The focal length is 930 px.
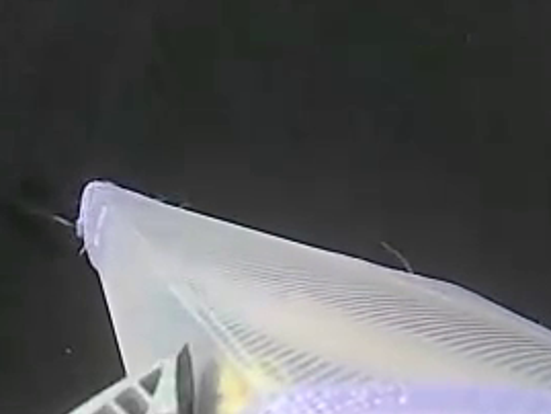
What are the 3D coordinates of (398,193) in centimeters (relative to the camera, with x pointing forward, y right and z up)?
(33.9, 4.5, 0.5)

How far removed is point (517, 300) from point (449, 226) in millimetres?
37

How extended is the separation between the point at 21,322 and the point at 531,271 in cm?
18.3

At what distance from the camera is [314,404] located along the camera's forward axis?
105mm

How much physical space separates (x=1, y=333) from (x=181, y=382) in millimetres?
174

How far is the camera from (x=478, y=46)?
1.200 feet

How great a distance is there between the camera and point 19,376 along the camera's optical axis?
28.7 centimetres

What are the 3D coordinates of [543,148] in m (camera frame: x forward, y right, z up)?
(0.361, 0.104, 0.023)

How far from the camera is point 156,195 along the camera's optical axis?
31.4 centimetres

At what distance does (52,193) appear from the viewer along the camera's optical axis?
306 millimetres

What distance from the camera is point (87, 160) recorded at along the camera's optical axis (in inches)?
12.26

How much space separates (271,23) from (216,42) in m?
0.023

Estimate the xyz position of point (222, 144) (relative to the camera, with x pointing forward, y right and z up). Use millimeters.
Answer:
(326, -19, 22)

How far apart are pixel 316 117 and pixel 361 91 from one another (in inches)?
0.86

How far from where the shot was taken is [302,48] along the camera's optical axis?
0.345 m

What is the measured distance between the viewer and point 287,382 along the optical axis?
0.114 meters

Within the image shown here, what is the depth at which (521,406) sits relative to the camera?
11.3 centimetres

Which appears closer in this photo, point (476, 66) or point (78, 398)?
point (78, 398)

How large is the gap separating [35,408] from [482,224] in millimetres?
171
